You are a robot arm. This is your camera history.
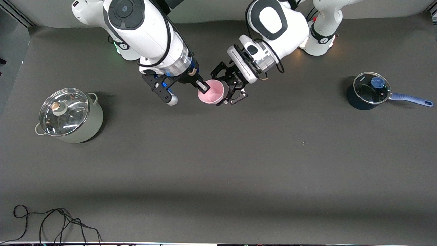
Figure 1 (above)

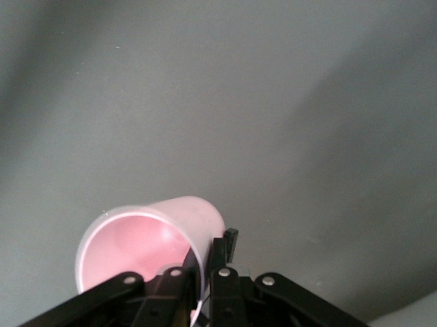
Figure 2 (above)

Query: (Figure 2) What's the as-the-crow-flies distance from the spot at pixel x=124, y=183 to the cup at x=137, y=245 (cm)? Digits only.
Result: 47.1
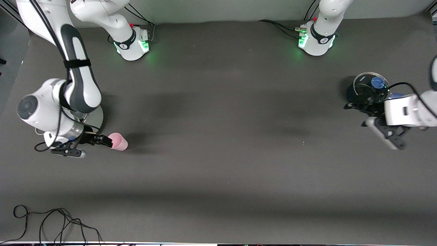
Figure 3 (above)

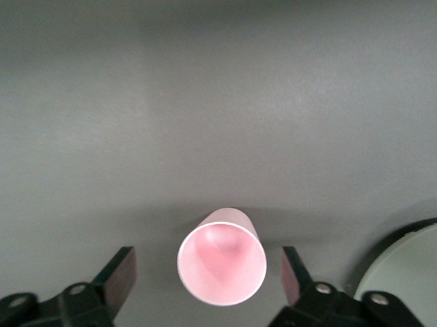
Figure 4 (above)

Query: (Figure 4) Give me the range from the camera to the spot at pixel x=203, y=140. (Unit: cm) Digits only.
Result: 30.2
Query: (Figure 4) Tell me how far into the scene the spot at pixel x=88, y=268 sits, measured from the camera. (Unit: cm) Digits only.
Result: 33.2
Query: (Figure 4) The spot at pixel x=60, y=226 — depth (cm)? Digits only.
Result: 33.1
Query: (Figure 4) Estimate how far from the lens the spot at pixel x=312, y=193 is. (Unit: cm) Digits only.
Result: 29.6
